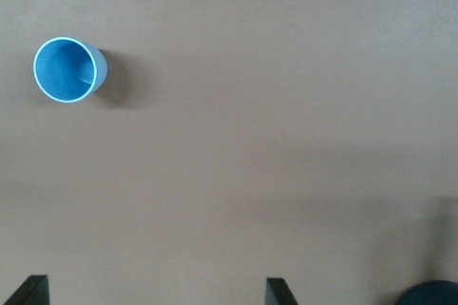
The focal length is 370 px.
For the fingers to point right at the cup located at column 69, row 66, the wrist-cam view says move up.
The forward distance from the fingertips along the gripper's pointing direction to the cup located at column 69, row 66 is 0.394 metres.
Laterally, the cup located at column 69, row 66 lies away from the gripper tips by 0.154 metres to the left.
